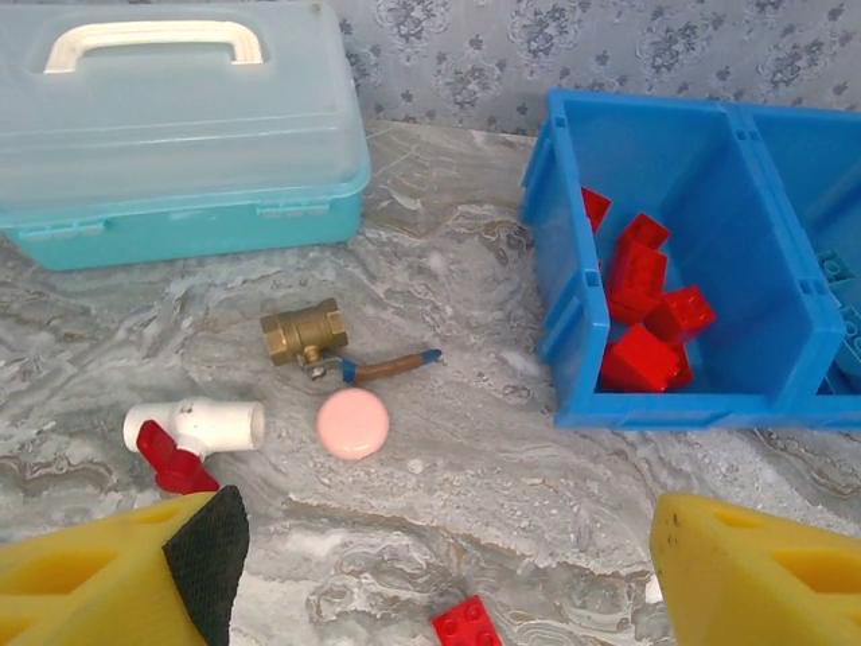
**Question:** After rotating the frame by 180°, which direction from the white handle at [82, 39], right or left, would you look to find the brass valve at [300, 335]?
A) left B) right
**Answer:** A

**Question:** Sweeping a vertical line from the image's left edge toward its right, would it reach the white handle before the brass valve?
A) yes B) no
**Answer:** A

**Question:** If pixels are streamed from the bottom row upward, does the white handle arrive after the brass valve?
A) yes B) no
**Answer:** A

